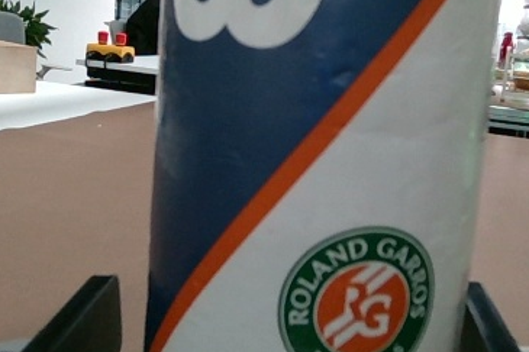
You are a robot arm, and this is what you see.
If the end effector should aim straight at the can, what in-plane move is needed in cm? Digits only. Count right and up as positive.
+1, +7
